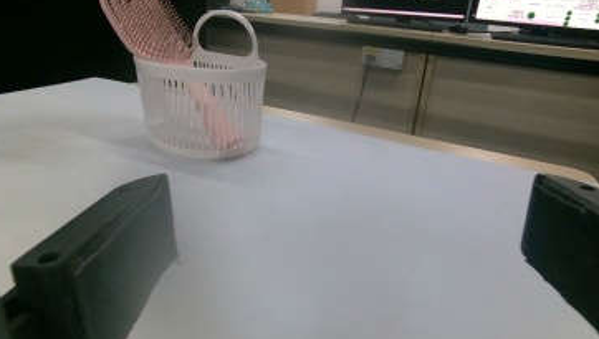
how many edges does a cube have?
twelve edges
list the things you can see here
a white basket, a pink hairbrush, a white table, two dark gripper fingers, a wall outlet with a cable, and parts of some monitors.
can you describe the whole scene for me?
a white tabletop fills most of the view, with dark gripper fingers at the left and right edges. toward the back left there's a slotted white basket with a pink brush in it. behind the table you can see a panelled surface with an outlet, and screens on a desk above it.
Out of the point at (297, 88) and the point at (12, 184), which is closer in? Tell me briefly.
It's the point at (12, 184).
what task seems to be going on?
it looks like a gripper is being used to put a hairbrush into a basket or take it out.
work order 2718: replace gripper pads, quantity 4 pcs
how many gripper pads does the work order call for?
4 pcs
